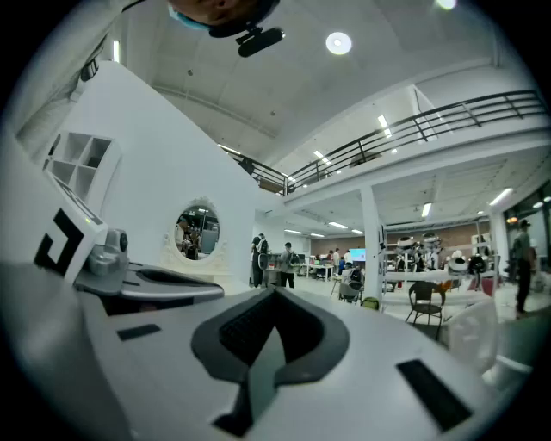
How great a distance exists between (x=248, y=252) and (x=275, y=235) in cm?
327.3

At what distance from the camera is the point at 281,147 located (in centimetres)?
441.0

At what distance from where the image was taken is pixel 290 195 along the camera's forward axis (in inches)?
147.01

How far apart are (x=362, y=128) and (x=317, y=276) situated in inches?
236.32

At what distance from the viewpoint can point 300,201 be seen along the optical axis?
3.475 m

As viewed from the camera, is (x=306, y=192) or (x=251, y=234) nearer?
(x=251, y=234)

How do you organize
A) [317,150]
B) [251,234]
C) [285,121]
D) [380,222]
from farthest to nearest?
[317,150]
[285,121]
[380,222]
[251,234]

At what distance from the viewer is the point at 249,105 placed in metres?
3.265

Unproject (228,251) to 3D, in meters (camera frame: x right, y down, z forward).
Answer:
(-0.527, 0.317, 1.366)

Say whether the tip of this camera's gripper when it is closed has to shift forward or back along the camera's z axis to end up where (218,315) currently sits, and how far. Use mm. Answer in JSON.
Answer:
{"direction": "back", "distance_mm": 47}

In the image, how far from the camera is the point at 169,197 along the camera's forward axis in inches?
41.45

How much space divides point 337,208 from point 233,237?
3.330 meters

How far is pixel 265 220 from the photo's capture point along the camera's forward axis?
4608 mm

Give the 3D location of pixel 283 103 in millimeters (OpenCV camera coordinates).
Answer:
(218, -3635, 3172)

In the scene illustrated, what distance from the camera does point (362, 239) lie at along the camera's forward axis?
4830mm

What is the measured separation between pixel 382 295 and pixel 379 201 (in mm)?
2040

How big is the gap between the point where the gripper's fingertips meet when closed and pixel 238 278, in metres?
1.484

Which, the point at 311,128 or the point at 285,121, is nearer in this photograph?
the point at 311,128

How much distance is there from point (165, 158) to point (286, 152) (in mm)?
4178

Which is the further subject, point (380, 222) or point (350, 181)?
point (350, 181)

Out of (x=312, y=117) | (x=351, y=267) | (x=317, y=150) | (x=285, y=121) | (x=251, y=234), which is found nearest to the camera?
(x=251, y=234)

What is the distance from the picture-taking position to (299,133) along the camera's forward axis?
12.166 feet

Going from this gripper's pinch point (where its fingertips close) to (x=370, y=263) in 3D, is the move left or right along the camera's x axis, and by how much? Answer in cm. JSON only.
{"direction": "right", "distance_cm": 154.9}

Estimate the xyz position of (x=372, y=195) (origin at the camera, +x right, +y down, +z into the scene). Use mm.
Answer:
(1685, -465, 1967)

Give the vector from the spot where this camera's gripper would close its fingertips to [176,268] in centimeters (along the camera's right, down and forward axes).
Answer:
(-93.0, 38.0, 90.6)

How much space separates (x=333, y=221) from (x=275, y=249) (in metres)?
2.532

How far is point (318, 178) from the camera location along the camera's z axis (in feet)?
10.582
